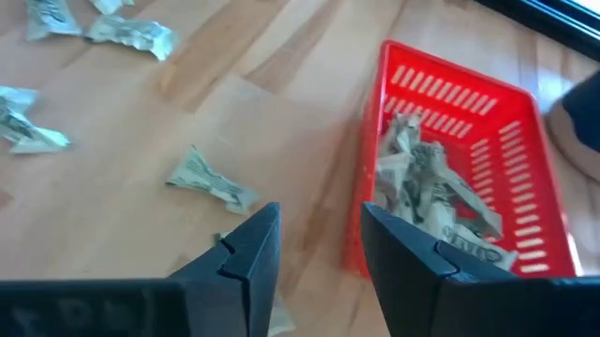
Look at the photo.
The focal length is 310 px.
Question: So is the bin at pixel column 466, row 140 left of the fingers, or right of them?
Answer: Right

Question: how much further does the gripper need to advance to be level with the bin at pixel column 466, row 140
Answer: 5.4 in

